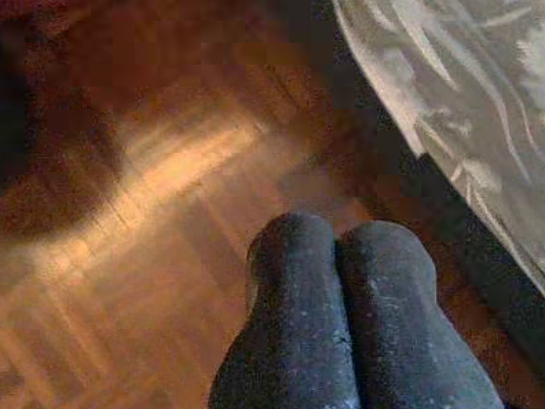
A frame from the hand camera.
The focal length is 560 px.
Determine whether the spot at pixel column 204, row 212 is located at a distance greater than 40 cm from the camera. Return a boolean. true
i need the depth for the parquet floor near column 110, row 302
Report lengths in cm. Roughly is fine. 67 cm
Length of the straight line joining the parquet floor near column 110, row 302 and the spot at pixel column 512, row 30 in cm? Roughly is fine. 53 cm
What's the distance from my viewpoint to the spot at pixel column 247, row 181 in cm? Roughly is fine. 68 cm
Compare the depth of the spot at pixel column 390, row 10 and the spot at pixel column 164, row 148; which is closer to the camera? the spot at pixel column 390, row 10
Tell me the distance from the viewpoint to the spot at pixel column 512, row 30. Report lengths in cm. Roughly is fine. 31 cm
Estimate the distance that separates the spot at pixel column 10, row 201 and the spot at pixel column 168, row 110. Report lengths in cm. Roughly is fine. 22 cm
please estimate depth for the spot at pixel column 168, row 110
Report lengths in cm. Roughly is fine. 68 cm
